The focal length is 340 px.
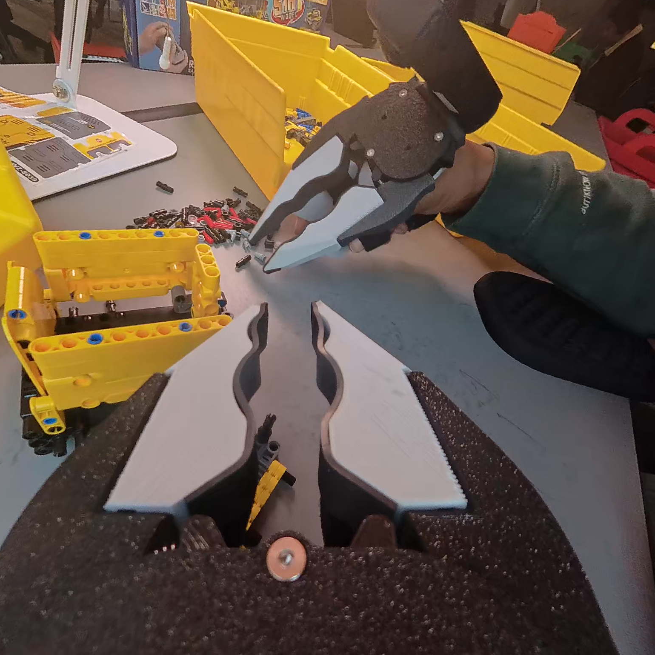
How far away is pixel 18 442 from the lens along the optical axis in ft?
0.480

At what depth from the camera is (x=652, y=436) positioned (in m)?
0.395

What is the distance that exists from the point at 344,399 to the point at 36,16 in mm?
3015

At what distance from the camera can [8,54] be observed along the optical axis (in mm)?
1655

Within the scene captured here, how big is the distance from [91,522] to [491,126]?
2.253ft

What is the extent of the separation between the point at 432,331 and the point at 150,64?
1.908 ft

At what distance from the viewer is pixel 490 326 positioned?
0.328 metres

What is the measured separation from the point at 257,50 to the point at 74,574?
61.5 cm

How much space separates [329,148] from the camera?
26.3cm

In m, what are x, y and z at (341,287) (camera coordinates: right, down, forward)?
(0.011, -0.034, 0.306)

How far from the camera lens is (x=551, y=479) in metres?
0.238

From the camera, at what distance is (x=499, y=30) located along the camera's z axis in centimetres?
403.4

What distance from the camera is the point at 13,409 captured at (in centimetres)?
15.5

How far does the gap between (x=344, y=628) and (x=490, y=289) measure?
35.5cm

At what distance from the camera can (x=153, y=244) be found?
165 millimetres

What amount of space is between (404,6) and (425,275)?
0.229 metres

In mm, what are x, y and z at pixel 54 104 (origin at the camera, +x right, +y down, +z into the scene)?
(-288, -235, 344)

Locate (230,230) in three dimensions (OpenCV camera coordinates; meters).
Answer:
(-0.088, -0.086, 0.303)
